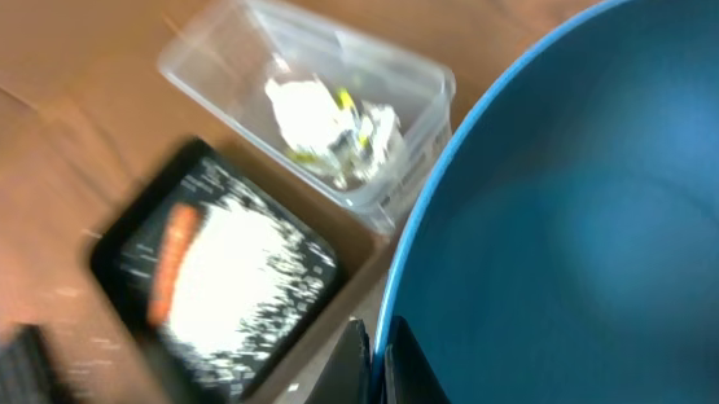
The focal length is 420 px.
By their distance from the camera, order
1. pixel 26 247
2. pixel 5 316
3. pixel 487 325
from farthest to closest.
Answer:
pixel 26 247 > pixel 5 316 > pixel 487 325

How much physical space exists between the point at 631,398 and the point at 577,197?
70 millimetres

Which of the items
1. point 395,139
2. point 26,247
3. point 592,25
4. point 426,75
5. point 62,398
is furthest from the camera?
point 26,247

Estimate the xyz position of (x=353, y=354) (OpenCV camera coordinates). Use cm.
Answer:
(-0.1, 2.8, 7.9)

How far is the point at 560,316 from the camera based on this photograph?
5.43 inches

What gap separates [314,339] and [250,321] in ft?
0.237

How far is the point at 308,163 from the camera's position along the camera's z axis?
0.364 m

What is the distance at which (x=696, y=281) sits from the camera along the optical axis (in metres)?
0.143

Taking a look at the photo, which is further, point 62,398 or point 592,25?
point 62,398

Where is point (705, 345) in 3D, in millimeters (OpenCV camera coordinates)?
(119, 49, 142)

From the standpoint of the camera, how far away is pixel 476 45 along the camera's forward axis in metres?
0.447

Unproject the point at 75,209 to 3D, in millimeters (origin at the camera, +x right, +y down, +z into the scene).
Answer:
(-380, 10, 564)

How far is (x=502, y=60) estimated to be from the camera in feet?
1.400

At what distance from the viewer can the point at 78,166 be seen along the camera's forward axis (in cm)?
60.5

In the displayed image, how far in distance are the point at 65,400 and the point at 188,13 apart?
0.573 metres

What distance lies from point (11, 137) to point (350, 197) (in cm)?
69.0

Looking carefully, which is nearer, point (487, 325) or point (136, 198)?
point (487, 325)

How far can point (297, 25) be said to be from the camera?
440mm

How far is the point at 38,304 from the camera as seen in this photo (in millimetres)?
511

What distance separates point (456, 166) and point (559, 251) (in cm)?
5.6

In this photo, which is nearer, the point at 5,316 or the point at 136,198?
the point at 136,198

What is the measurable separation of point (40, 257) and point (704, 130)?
0.675m

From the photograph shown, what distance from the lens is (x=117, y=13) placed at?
690 millimetres
